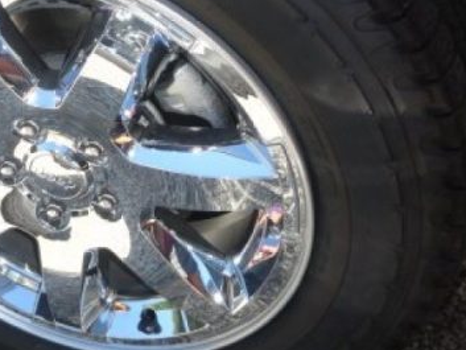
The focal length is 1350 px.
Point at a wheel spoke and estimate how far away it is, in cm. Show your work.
Location: (203, 172)
Edges: (126, 157), (279, 180)
Size in the image = sqrt((279 - 126)^2 + (180 - 157)^2) = 155 px
Actual size ≈ 14.3 cm
Distance from the camera = focal length * actual size / size in the image = 1350 * 14.3 / 155 = 124.5 cm
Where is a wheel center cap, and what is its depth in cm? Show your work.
Location: (58, 169)
Edges: (31, 145), (87, 196)
Size in the image = sqrt((87 - 31)^2 + (196 - 145)^2) = 76 px
Actual size ≈ 7.4 cm
Distance from the camera = focal length * actual size / size in the image = 1350 * 7.4 / 76 = 131.4 cm
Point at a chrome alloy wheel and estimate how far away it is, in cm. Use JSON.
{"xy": [73, 155], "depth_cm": 129.0}
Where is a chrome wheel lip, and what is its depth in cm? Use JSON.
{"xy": [182, 37], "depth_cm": 116.2}
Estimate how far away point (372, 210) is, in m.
1.17
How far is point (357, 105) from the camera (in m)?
1.13
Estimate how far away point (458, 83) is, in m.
1.15
